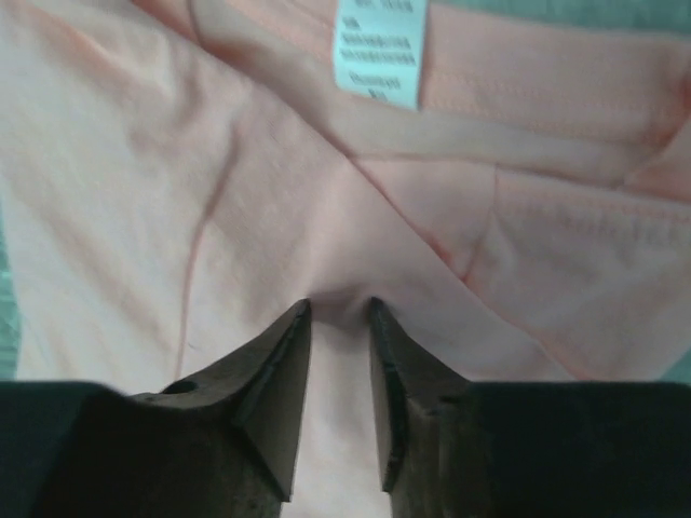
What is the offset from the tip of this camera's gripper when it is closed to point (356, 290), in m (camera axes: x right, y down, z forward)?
(0.006, -0.006, 0.006)

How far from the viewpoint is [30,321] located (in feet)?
0.62

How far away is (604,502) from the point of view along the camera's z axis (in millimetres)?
28

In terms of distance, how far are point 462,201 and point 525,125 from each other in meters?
0.03

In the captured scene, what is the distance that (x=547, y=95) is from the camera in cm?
12.5

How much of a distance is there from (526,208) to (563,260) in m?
0.02

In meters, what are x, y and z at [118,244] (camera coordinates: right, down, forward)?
(-0.093, -0.005, 0.166)

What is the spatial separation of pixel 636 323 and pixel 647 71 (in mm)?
82

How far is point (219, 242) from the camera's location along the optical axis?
0.518 ft

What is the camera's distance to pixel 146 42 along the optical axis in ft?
0.45

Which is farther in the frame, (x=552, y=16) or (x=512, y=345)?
(x=512, y=345)

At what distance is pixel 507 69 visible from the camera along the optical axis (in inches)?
4.90

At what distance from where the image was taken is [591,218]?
135mm

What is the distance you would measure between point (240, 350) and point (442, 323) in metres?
0.08

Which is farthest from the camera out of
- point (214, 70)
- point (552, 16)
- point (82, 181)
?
point (82, 181)

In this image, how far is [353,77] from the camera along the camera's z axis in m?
0.13

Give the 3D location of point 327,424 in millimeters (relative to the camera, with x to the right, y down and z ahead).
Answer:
(-11, 71, 179)

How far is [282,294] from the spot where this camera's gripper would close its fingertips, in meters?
0.03

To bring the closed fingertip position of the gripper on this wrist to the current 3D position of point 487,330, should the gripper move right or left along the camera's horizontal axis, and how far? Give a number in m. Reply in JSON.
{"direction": "right", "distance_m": 0.054}

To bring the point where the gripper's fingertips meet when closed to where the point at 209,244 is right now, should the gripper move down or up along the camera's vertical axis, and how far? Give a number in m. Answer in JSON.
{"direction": "up", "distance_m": 0.023}

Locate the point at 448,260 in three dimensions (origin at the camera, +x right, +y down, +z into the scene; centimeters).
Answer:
(3.4, 0.1, 15.1)

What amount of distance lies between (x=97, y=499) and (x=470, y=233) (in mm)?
130

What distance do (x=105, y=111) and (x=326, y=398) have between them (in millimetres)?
137

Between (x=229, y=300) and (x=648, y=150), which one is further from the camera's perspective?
(x=229, y=300)

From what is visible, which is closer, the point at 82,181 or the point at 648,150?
the point at 648,150

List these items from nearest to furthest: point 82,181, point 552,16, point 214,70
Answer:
point 552,16, point 214,70, point 82,181

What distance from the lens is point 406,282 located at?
154mm
